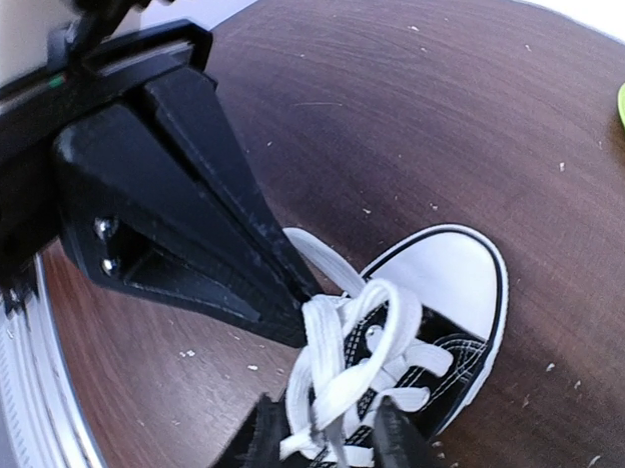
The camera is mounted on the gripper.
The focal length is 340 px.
<question>At what distance from the camera does the surface at [467, 63] appear? Answer in cm. Tell me briefly.</question>
<answer>Looks like 29.2 cm.</answer>
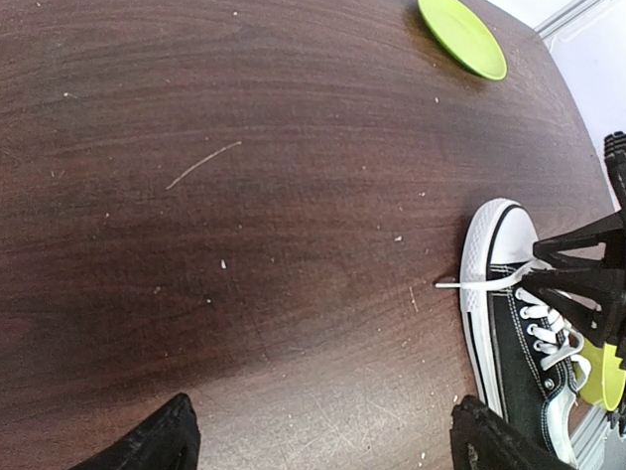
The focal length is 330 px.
<question>At what distance from the camera does the surface at [69, 67] appear? Answer in cm. Tell me briefly.</question>
<answer>Looks like 16.4 cm.</answer>
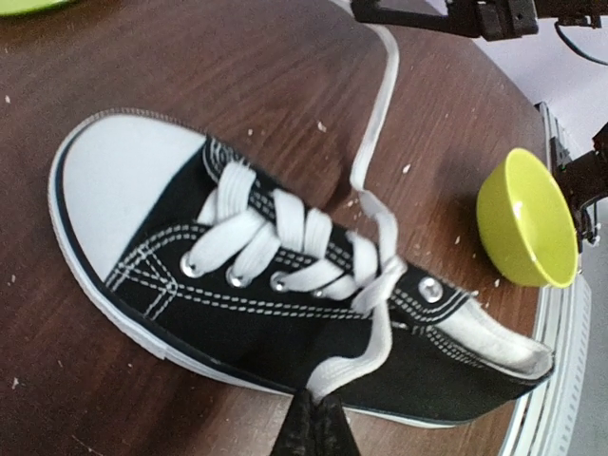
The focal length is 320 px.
<question>At what distance from the camera does the surface at [398, 364] appear? Answer in cm. Tell me briefly.</question>
<answer>Looks like 12.5 cm.</answer>
